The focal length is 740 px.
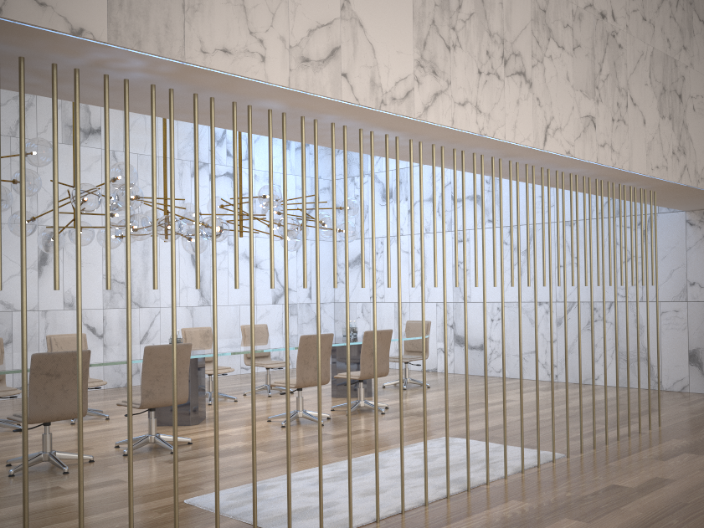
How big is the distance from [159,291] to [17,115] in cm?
343

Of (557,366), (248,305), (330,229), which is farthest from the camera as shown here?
(248,305)

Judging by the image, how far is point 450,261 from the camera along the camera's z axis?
42.8 ft

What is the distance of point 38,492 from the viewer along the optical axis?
5440mm

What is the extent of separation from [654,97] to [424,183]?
6.55 metres

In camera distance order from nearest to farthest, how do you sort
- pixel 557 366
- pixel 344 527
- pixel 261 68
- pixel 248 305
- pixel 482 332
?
pixel 261 68 → pixel 344 527 → pixel 557 366 → pixel 482 332 → pixel 248 305

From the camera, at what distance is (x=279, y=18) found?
3823mm

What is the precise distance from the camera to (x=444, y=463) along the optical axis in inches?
239

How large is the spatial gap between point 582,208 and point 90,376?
7940mm

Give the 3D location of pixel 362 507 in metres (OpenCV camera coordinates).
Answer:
(0.07, 1.61, 4.86)

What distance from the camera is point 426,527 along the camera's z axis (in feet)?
14.7

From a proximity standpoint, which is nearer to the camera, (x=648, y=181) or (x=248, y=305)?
(x=648, y=181)

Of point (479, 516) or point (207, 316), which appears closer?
point (479, 516)

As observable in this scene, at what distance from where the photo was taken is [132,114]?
39.6 feet

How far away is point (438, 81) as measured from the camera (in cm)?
474

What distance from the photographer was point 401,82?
449 cm

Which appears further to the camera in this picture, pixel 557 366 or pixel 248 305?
pixel 248 305

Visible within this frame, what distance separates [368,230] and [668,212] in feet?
19.0

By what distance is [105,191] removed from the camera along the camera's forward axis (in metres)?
3.40

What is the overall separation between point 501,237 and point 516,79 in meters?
1.16

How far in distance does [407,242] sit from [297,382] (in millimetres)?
6248

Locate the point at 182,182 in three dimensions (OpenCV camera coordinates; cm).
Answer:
(-288, -138, 1268)

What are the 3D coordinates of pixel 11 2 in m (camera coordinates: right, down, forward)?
(-1.30, -1.00, 2.87)
